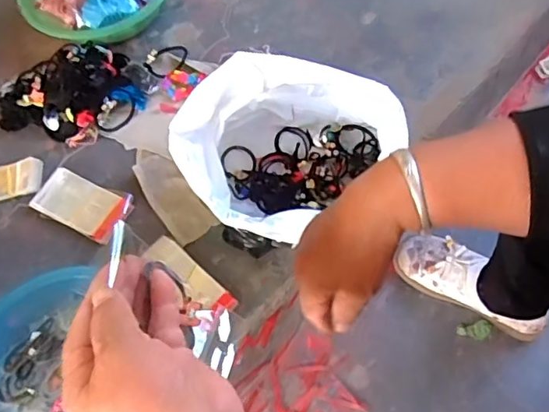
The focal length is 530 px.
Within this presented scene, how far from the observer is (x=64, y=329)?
0.638 meters

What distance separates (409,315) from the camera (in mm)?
832

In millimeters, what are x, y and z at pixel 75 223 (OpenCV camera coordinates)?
(-259, 22, 731)

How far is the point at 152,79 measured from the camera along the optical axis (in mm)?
813

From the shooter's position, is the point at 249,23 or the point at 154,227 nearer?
the point at 154,227

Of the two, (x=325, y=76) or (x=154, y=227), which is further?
(x=154, y=227)

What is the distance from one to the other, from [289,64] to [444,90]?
0.932 feet

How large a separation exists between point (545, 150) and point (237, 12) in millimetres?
679

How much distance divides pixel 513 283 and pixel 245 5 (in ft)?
2.010

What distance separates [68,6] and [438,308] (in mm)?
739

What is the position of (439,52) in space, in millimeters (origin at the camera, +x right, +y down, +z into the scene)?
(264, -245, 810)

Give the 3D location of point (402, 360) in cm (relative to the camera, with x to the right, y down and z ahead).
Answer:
(19.6, 23.2, 79.7)

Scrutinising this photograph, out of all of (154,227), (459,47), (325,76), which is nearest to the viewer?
(325,76)

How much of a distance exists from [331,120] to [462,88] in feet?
0.699

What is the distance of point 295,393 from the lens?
0.807m

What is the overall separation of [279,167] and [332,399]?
13.72 inches

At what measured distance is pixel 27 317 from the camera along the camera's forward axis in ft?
2.135

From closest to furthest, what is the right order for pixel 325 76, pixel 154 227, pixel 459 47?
pixel 325 76
pixel 154 227
pixel 459 47

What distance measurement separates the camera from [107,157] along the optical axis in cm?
78.5

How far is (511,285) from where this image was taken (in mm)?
641

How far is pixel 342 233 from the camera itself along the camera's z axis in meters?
0.352

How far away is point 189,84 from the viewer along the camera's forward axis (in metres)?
0.824

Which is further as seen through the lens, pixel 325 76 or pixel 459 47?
pixel 459 47
